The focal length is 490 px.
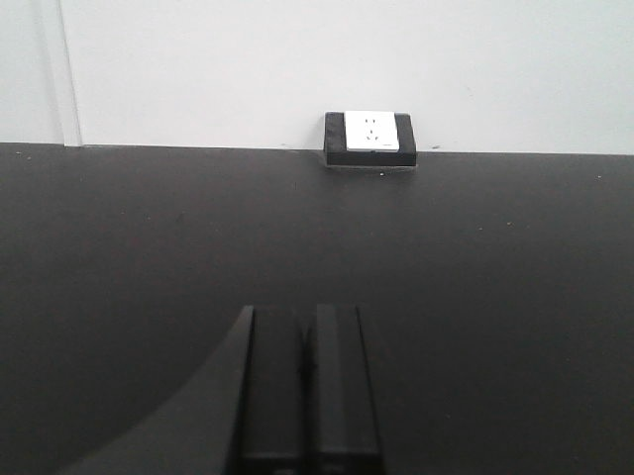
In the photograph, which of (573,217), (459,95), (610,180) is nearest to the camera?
(573,217)

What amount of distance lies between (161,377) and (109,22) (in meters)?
0.642

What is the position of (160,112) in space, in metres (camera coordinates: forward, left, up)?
(0.842, 0.246, 0.178)

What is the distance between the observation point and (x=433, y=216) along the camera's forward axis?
62.0 centimetres

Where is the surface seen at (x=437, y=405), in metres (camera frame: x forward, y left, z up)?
(0.333, -0.089, -0.128)

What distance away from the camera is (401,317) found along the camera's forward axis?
42.2cm

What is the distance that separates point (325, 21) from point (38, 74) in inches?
18.86

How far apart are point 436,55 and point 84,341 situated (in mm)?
684

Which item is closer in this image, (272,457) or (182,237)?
(272,457)

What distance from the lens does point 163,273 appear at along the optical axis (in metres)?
0.476

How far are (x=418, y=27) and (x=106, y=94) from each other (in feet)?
1.730

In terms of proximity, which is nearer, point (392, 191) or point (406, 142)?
point (392, 191)

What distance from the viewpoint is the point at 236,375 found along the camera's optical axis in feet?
0.293

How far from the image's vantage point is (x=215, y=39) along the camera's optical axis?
797 mm

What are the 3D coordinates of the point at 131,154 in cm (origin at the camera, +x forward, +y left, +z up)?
(80.6, 28.4, 10.0)

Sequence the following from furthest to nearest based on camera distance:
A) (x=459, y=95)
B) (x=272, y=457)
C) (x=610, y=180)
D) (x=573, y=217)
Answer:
(x=459, y=95) > (x=610, y=180) > (x=573, y=217) > (x=272, y=457)

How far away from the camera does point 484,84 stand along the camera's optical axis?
834 millimetres

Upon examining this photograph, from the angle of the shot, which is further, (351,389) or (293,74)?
(293,74)

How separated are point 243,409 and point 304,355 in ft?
0.063

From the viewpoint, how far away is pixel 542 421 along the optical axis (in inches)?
12.71

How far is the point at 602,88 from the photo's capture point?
2.753 feet

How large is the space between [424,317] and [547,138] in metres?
0.600

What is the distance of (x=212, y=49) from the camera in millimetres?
803
